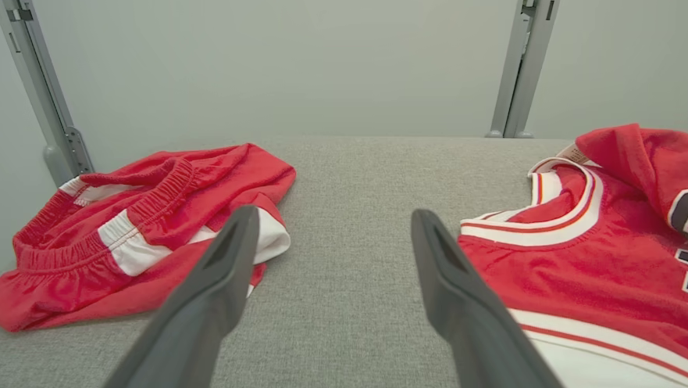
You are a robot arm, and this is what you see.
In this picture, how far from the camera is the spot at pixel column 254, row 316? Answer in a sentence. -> Looking through the camera, the spot at pixel column 254, row 316 is about 240 mm away.
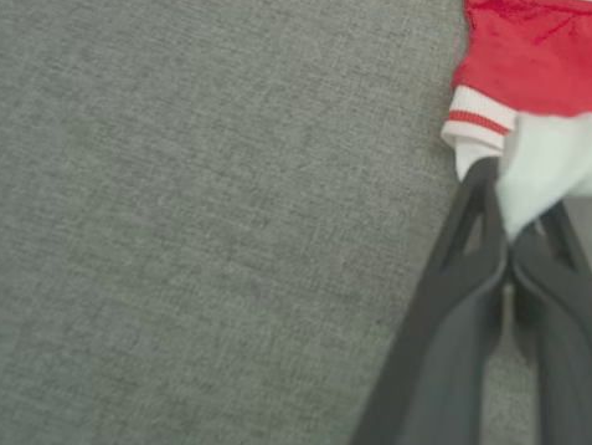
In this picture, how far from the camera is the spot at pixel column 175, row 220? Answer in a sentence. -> Looking through the camera, the spot at pixel column 175, row 220 is about 154 mm away.
